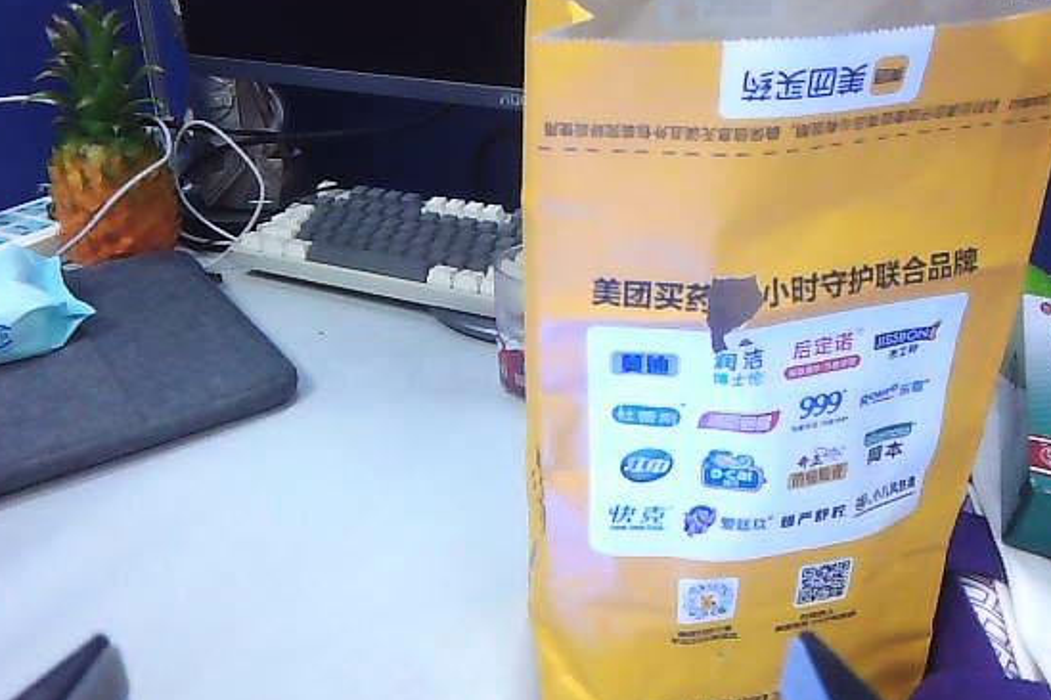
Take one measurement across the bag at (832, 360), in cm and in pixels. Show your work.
Real size ≈ 14.9 cm
Edges: (529, 365), (1000, 358)
Size in pixels = √((1000 − 529)² + (365 − 358)²) = 471 px
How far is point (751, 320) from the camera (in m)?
0.25
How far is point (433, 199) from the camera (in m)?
0.80
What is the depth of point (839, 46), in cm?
21.2
